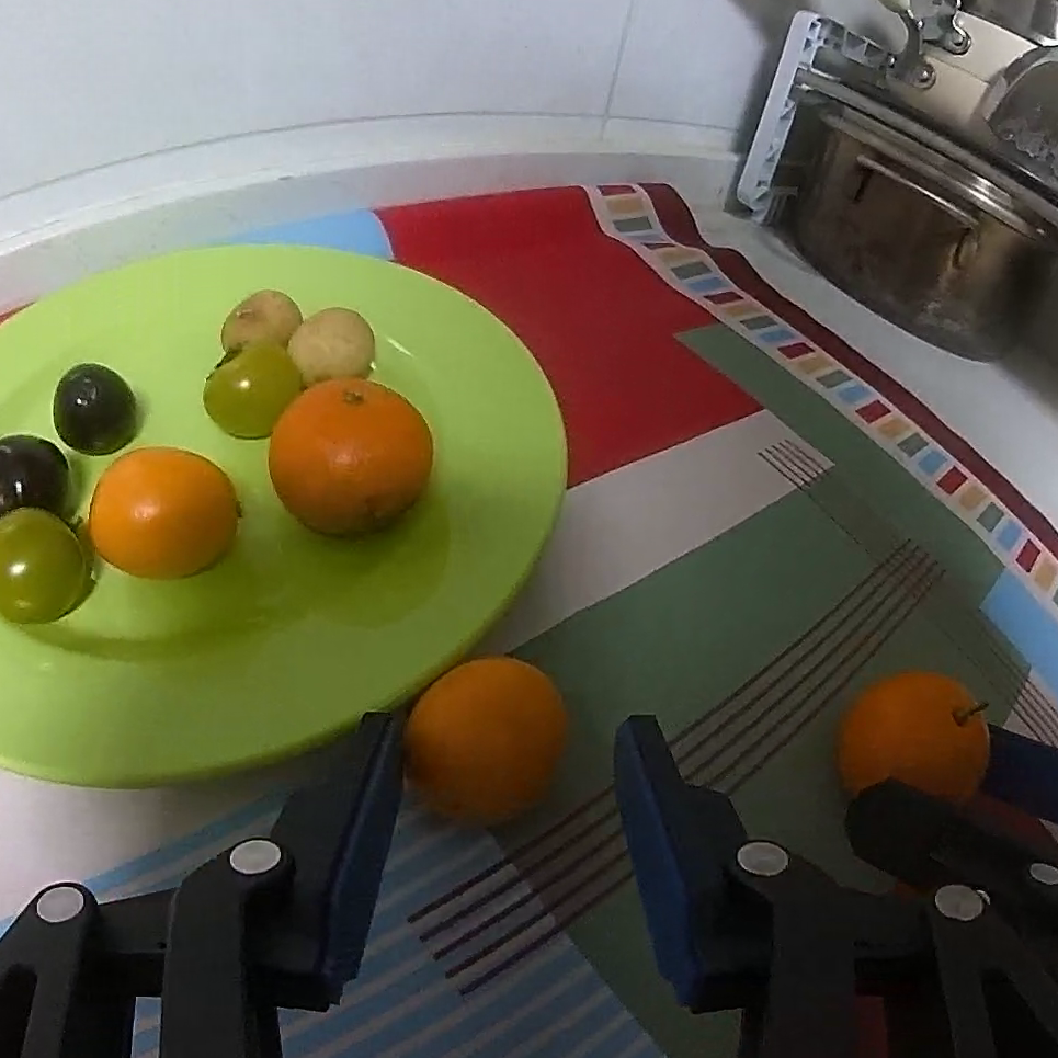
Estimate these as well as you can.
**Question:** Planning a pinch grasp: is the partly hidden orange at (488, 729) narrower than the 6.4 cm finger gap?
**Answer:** Yes.

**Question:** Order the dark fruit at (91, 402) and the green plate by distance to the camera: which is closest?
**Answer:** The green plate.

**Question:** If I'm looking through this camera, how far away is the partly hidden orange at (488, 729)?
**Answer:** 12.2 cm.

